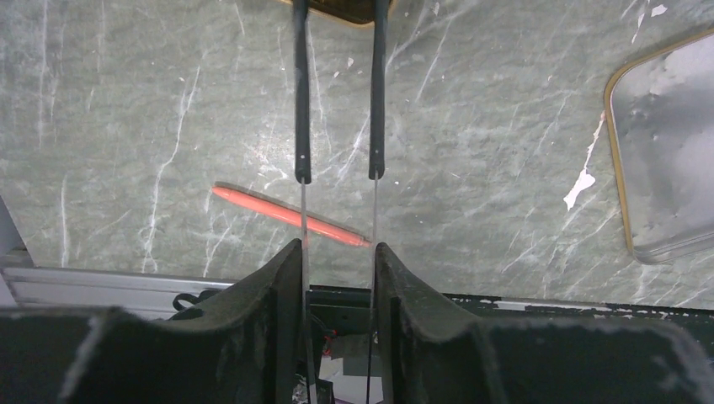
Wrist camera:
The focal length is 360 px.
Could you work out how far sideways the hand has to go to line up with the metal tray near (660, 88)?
right 22.4 centimetres

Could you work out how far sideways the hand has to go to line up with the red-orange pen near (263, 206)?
left 7.4 centimetres

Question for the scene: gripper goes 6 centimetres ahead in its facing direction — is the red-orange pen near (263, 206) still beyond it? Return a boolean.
true

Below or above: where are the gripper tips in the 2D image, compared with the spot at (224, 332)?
above

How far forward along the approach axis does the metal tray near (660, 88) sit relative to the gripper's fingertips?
15.0 centimetres

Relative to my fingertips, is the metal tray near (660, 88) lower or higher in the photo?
higher

